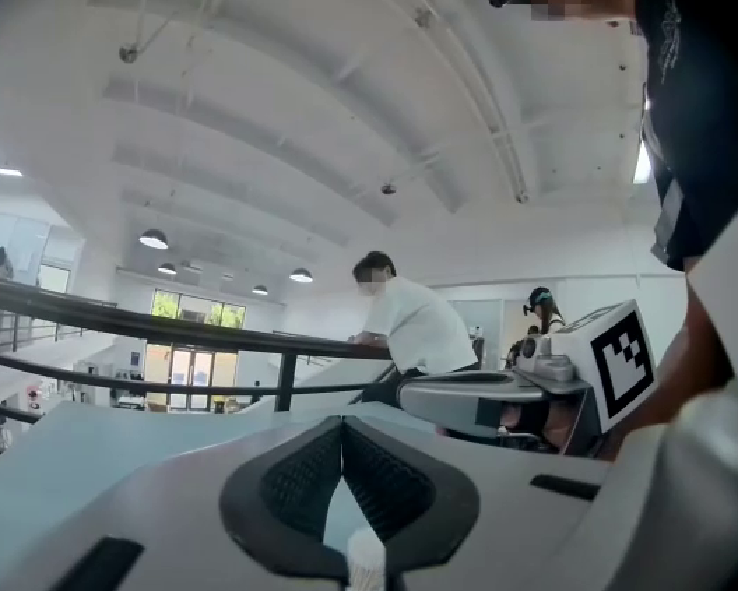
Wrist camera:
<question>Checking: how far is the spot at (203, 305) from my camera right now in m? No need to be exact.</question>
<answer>5.3</answer>
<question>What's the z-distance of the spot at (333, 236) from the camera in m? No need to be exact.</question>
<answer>5.1</answer>
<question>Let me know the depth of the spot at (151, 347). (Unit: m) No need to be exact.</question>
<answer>4.1</answer>
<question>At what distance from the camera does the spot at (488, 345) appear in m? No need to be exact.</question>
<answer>4.4</answer>
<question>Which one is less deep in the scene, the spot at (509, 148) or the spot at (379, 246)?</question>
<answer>spot at (509, 148)</answer>
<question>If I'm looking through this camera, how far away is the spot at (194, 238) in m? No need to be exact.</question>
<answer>4.4</answer>
